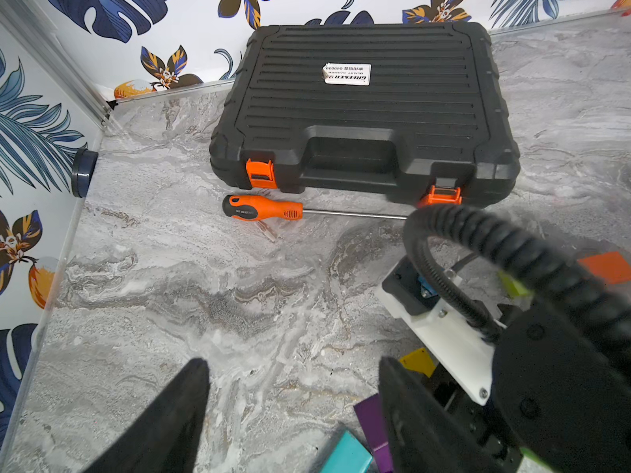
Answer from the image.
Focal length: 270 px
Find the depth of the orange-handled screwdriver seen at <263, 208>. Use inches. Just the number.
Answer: 13.9
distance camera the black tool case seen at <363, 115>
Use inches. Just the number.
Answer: 13.2
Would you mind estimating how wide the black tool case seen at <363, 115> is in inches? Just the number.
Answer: 14.1
